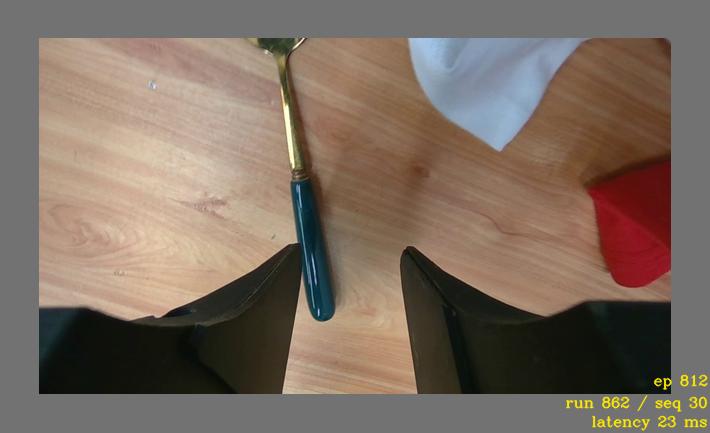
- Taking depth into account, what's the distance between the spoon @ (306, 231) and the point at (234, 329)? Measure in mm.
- Just about 95 millimetres.
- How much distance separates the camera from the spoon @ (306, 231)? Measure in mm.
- Its depth is about 162 millimetres.
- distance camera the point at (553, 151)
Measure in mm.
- 163 millimetres from the camera.
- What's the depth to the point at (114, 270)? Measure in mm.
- 176 millimetres, roughly.
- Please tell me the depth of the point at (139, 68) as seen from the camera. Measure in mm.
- The camera is 140 millimetres from the point at (139, 68).
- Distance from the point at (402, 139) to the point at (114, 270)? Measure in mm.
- Best guess: 173 millimetres.
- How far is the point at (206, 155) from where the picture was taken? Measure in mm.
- Roughly 156 millimetres.
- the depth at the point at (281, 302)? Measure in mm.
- About 109 millimetres.
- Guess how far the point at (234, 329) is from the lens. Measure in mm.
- Approximately 68 millimetres.
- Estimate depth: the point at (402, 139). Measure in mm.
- About 157 millimetres.
